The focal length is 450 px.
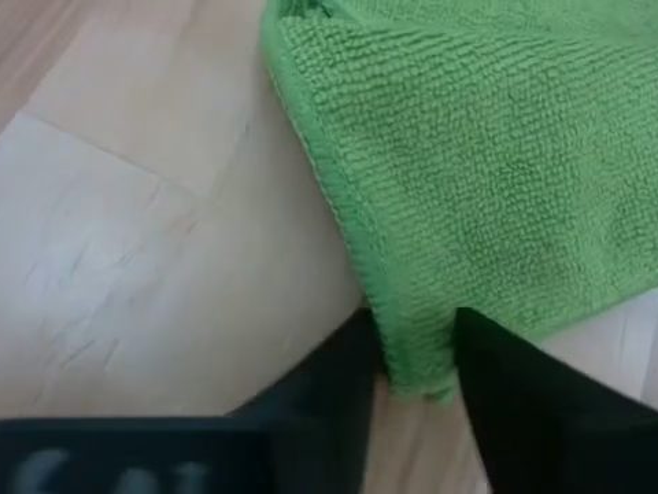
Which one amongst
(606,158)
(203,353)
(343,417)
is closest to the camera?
(343,417)

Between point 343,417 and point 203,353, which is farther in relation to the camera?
point 203,353

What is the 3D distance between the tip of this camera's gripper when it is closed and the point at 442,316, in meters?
0.009

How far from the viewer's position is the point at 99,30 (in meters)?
0.103

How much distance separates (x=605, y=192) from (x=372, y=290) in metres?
0.073

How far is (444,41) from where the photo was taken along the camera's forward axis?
112mm

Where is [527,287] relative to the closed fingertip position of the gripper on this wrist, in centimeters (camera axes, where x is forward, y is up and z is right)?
(0.2, 1.0, 3.0)

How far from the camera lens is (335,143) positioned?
10.5 centimetres

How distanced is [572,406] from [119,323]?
0.082 m

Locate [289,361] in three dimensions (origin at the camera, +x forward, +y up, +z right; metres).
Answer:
(0.099, -0.025, -0.008)

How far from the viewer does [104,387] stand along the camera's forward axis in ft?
0.290

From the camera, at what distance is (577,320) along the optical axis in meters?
0.112

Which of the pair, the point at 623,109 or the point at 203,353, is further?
the point at 623,109

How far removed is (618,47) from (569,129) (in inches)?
1.36

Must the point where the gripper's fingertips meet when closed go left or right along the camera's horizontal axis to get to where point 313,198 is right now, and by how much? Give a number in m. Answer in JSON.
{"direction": "left", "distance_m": 0.024}

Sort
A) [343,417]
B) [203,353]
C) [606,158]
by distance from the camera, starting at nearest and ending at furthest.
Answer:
[343,417], [203,353], [606,158]

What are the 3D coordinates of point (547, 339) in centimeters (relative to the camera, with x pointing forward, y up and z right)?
(11.3, -2.5, 5.8)

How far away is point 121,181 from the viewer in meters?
0.098

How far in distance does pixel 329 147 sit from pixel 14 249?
0.067 metres

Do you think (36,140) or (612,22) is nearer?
(36,140)

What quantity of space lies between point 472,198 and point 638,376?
0.071 m

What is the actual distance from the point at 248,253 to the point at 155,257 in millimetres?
19

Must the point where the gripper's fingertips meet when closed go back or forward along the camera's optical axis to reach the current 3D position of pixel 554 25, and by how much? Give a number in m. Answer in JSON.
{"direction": "forward", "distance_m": 0.023}

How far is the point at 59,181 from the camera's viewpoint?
0.096m

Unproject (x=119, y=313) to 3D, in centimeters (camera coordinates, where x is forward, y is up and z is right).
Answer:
(9.2, -1.3, -4.1)

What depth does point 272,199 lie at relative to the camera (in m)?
0.104

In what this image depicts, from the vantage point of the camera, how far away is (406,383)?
9.8cm
